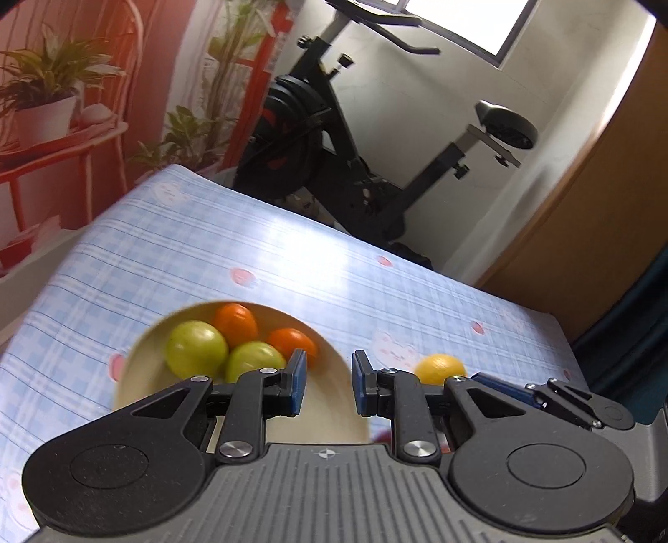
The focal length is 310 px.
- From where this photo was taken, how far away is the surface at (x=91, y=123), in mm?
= 437
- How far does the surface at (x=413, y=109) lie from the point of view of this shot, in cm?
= 104.8
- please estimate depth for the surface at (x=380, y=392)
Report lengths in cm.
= 10.5
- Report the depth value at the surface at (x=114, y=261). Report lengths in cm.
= 26.2
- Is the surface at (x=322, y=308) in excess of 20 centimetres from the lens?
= Yes
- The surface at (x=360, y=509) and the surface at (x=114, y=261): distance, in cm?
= 31.7
